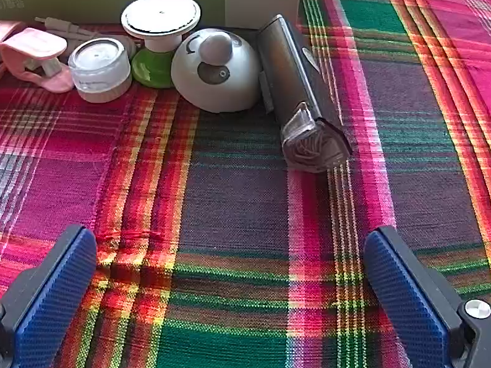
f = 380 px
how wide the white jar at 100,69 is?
1.0 in, roughly.

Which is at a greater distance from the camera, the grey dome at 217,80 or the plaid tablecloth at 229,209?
My answer is the grey dome.

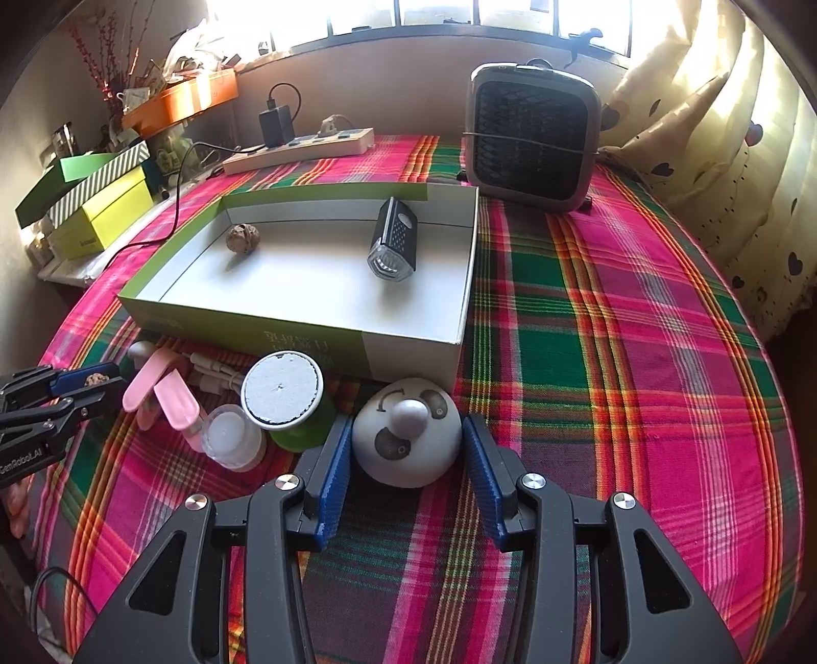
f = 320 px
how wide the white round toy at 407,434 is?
1.7 in, roughly.

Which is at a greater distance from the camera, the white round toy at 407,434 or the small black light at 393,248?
My answer is the small black light.

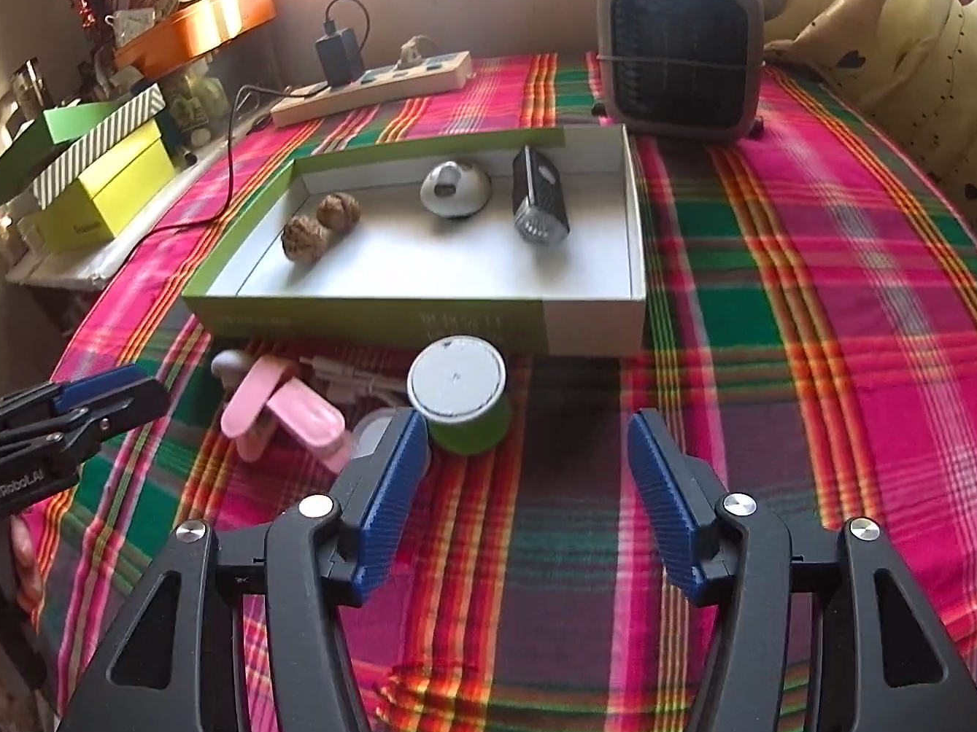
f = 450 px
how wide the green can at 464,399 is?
1.3 in, roughly.

